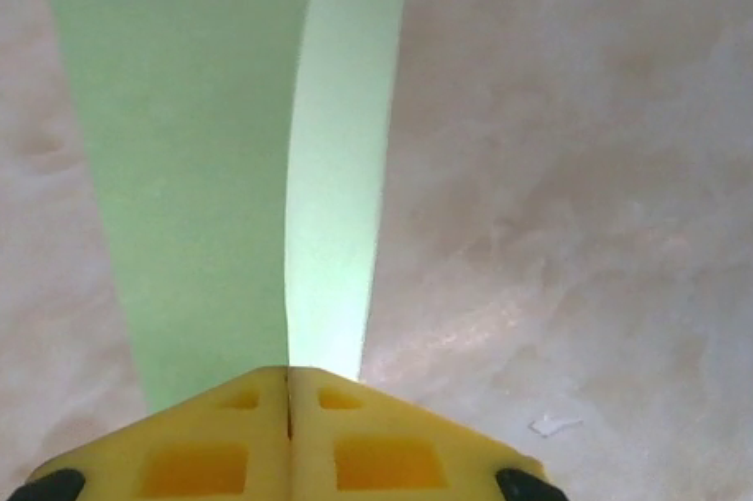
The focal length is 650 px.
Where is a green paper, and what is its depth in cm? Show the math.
Position in the image: (227, 36)
Edges: (83, 128), (395, 60)
Size in pixels = √((395 - 83)² + (128 - 60)²) = 319 px
Actual size ≈ 9.4 cm
Distance = focal length · actual size / size in pixels = 650 · 9.4 / 319 = 19.2 cm
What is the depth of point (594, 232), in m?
0.196
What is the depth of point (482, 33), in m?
0.184
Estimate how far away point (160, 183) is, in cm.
19.6
